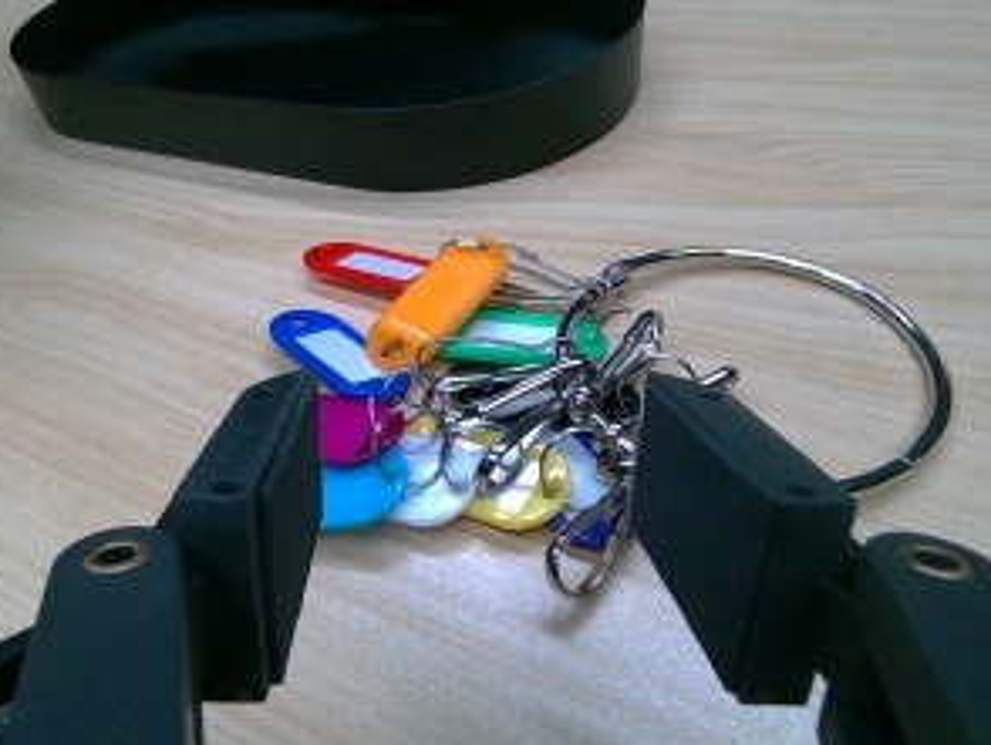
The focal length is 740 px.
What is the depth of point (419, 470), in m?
0.158
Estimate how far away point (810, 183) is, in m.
0.224
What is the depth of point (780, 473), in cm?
7.5
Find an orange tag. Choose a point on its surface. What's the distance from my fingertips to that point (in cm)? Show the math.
Where the fingertips would meet: at (478, 446), depth: about 11.2 cm
Orange tag: at (463, 274), depth: about 19.4 cm
Forward = object depth - fingertip depth = 19.4 - 11.2 = 8.2 cm
Right of the fingertips: about 0.3 cm
Down from the fingertips: about -4.1 cm
Distance = sqrt(forward^2 + right^2 + down^2) = sqrt(8.2^2 + 0.3^2 + (-4.1)^2) = 9.2 cm
